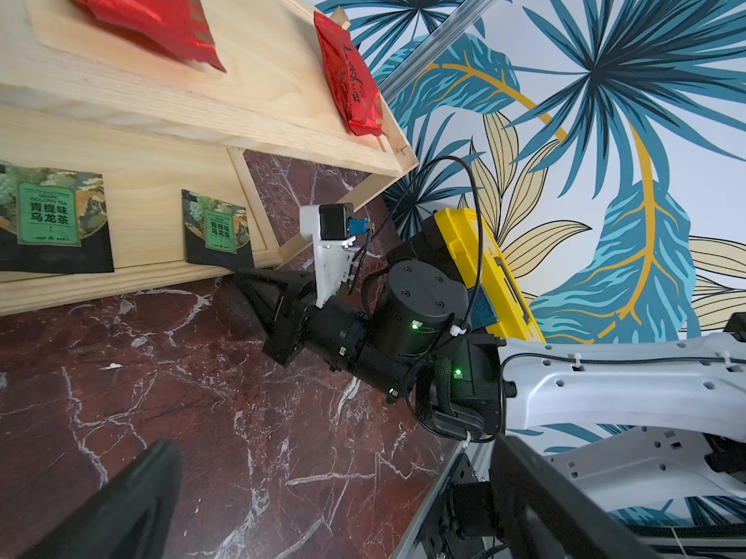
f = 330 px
In tool terms, how much left/right and up/down until the tool tip points at the red tea bag seen at [351, 81] in m?
0.013 to the right / 0.092 up
Project the fingertip-to-red tea bag seen at [351, 81] vector onto the approach axis: how long is it in m?
0.239
